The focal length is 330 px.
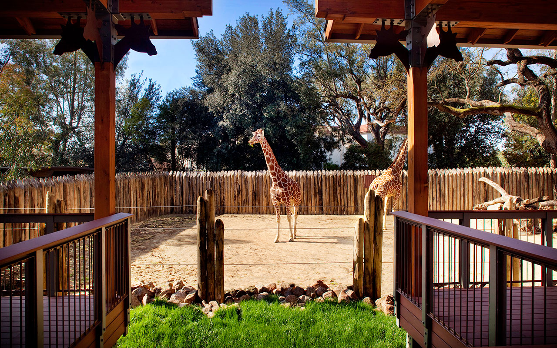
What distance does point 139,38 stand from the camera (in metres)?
3.12

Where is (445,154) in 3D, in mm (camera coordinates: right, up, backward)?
(8257, 956, -16250)

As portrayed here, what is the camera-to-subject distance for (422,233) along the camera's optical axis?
2436 mm

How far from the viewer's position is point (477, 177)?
1004cm

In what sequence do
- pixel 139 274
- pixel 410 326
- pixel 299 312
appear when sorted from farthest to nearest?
pixel 139 274
pixel 299 312
pixel 410 326

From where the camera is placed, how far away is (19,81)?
36.1ft

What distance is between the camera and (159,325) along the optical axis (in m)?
3.03

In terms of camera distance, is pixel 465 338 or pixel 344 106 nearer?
pixel 465 338

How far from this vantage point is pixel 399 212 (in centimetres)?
293

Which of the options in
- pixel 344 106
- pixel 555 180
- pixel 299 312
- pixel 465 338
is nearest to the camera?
pixel 465 338

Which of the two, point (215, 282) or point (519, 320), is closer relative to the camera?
point (519, 320)

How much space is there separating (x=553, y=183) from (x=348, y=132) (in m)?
8.34

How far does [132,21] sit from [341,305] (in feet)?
11.7

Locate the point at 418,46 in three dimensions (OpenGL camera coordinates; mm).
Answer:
(1314, 1195, -3082)

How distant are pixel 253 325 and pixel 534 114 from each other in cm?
971

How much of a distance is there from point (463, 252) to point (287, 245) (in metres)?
4.17

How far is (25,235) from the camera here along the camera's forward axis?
5094mm

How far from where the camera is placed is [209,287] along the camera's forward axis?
3.63 m

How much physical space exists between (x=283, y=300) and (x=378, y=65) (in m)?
14.8

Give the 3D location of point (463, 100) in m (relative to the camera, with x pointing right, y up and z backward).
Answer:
(6.03, 2.41, -10.75)

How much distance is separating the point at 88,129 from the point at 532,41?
1763cm

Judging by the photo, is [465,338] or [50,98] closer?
[465,338]

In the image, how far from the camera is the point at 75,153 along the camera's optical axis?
15.4 meters
